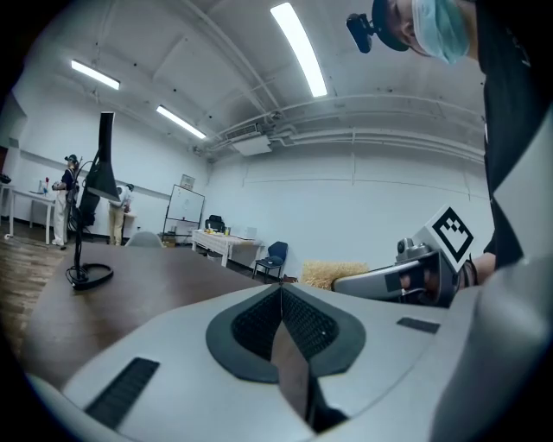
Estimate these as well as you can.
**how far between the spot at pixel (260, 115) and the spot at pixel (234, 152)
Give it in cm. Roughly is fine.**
About 195 cm

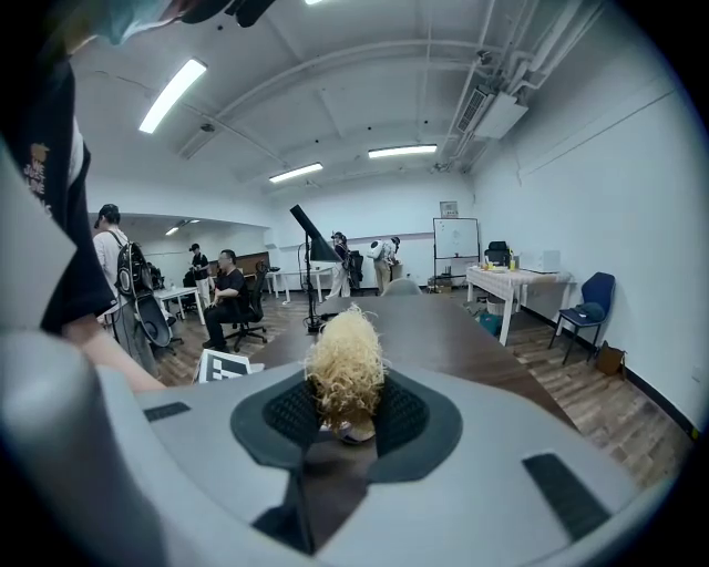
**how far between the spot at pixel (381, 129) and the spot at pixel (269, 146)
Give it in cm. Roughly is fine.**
About 221 cm

